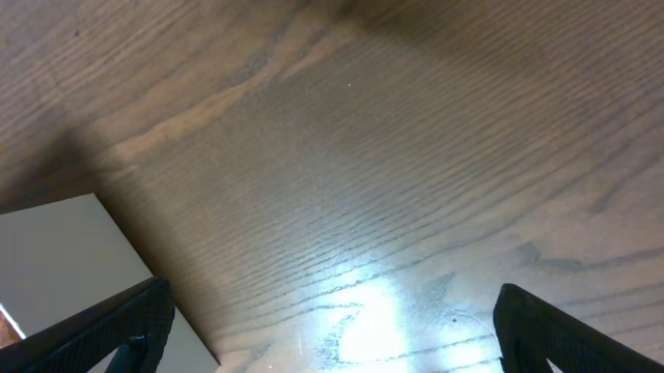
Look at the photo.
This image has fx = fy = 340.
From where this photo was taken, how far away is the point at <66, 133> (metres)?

0.281 metres.

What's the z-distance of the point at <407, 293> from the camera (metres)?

0.254 metres.

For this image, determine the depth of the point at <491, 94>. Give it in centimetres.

22.2 centimetres.

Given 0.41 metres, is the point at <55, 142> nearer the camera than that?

Yes.

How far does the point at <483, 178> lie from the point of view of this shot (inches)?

9.1 inches.

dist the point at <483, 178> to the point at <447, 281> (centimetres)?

8.0 centimetres.

